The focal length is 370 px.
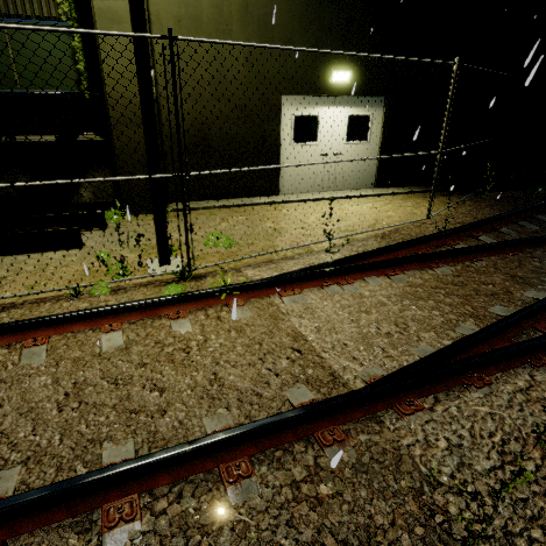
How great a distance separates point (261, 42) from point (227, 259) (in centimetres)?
548

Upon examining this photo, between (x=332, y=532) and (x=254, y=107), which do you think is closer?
(x=332, y=532)

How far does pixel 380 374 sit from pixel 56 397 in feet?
9.09

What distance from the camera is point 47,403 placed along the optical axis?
3.03 meters

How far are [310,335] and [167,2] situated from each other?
299 inches

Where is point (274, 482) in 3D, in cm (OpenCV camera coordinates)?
(1, 135, 245)

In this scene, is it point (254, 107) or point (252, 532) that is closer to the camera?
point (252, 532)

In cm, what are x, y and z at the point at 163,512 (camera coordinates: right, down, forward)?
(-65, 143, 226)

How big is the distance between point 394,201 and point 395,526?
8.75m

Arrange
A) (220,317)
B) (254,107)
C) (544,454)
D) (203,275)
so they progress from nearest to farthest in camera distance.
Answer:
(544,454)
(220,317)
(203,275)
(254,107)

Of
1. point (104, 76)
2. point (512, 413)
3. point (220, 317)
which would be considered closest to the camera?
point (512, 413)

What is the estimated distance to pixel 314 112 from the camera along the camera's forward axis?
952 centimetres

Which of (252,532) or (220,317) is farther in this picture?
(220,317)

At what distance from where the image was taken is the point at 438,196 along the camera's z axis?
34.9 feet

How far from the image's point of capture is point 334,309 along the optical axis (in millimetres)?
4475

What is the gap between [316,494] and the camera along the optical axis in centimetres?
241

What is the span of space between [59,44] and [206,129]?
4.01m

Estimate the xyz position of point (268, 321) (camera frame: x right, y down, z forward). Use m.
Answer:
(-0.05, 0.55, 4.19)

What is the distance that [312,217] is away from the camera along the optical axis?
8565mm

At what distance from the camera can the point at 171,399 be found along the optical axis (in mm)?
3109

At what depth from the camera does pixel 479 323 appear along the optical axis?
4.24 metres

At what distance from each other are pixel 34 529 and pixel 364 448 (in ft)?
6.86

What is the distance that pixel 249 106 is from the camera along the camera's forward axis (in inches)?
349
